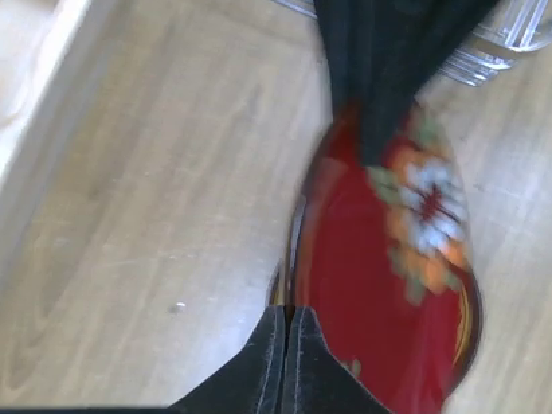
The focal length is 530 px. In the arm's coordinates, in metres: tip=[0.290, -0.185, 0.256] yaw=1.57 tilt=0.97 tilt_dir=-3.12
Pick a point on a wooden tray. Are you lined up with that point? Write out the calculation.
Wooden tray: at (31, 127)
Going straight down, the gripper lands at: (318, 310)
Offset right in the picture: about -0.190 m
Offset up in the picture: about 0.124 m
Picture right, in the arm's axes = (cos(yaw), sin(yaw)) = (cos(1.57), sin(1.57)) = (0.001, 1.000)
Picture up, in the arm's axes = (-sin(yaw), cos(yaw)) = (-1.000, 0.001)
Move = offset right * picture right + offset up * picture up = -0.190 * (0.001, 1.000) + 0.124 * (-1.000, 0.001) = (-0.124, -0.190) m
New position = tip + move = (0.290, -0.185) + (-0.124, -0.190) = (0.166, -0.375) m
Length of the move = sqrt((-0.124)^2 + (-0.190)^2) = 0.227 m
Lined up (within 0.02 m)? 0.227 >= 0.02, so no
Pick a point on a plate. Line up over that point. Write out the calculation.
Plate: at (379, 274)
Going straight down, the gripper lands at: (318, 310)
Offset right in the picture: about 0.030 m
Offset up in the picture: about 0.016 m
Picture right, in the arm's axes = (cos(yaw), sin(yaw)) = (cos(1.57), sin(1.57)) = (0.001, 1.000)
Picture up, in the arm's axes = (-sin(yaw), cos(yaw)) = (-1.000, 0.001)
Move = offset right * picture right + offset up * picture up = 0.030 * (0.001, 1.000) + 0.016 * (-1.000, 0.001) = (-0.016, 0.030) m
New position = tip + move = (0.290, -0.185) + (-0.016, 0.030) = (0.274, -0.155) m
Length of the move = sqrt((-0.016)^2 + 0.030^2) = 0.034 m
Already lined up (within 0.02 m)? 0.034 >= 0.02, so no
